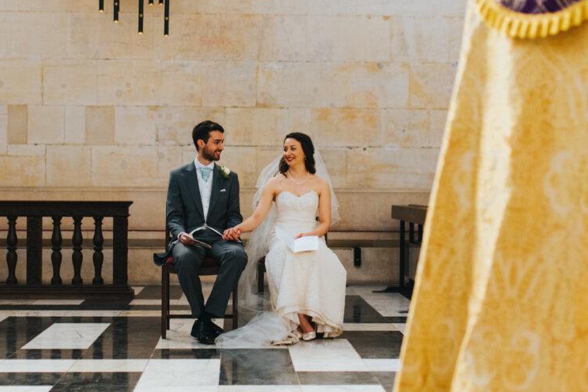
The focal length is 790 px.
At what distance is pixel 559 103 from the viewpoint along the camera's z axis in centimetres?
166

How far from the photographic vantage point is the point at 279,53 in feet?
26.3

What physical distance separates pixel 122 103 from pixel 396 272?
10.7 ft

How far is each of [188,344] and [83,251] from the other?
10.5 feet

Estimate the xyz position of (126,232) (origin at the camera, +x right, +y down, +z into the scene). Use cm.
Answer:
(-148, 33, 687)

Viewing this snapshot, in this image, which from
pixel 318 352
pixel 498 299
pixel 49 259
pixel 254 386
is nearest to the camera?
pixel 498 299

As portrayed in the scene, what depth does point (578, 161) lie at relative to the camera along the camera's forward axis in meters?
1.63

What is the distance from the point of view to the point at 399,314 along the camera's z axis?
618 centimetres

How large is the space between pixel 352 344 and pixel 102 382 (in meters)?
1.72

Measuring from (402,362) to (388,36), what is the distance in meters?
6.71

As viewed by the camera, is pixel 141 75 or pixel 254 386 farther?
pixel 141 75

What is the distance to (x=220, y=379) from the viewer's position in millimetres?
3954

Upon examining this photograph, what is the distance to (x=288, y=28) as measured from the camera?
317 inches

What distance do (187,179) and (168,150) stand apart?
253cm

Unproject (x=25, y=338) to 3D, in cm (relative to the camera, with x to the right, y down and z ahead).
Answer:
(-175, 93, 500)

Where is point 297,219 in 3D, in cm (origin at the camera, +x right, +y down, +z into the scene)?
(2, 16, 539)

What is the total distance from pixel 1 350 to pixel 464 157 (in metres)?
3.69

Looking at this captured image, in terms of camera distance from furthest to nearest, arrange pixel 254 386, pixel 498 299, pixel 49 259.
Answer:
pixel 49 259 > pixel 254 386 > pixel 498 299

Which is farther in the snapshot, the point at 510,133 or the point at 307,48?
the point at 307,48

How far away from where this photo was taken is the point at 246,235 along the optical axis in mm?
7766

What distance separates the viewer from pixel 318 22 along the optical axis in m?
8.08

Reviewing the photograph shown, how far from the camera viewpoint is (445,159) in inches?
71.4

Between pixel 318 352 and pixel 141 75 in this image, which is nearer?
pixel 318 352
